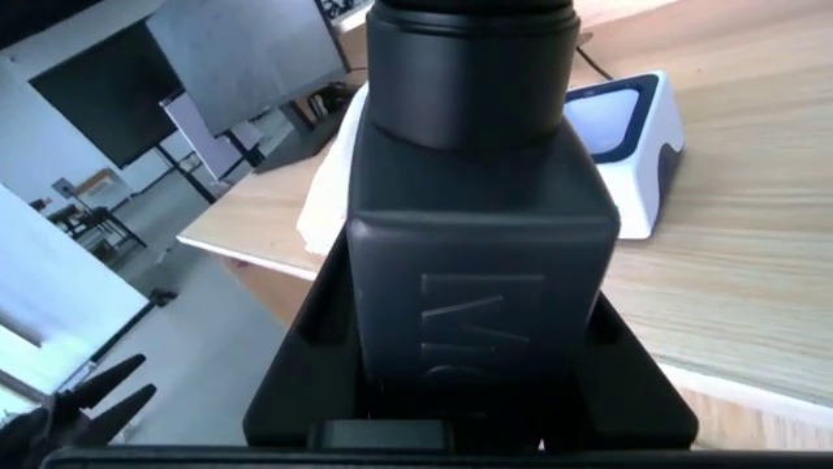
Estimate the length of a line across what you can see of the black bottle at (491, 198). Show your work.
True size ~ 3.6 cm
Edges: (349, 198), (609, 198)
Size in the image = 609 - 349 = 260 px
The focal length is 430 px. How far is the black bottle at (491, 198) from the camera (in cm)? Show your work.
Distance from the camera = focal length * true size / size in the image = 430 * 3.6 / 260 = 6.0 cm
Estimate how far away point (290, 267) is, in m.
0.575
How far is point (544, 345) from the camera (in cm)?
6.7
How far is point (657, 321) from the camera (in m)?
0.251
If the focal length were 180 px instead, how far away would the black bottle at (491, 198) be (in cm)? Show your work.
Distance from the camera = focal length * true size / size in the image = 180 * 3.6 / 260 = 2.5 cm
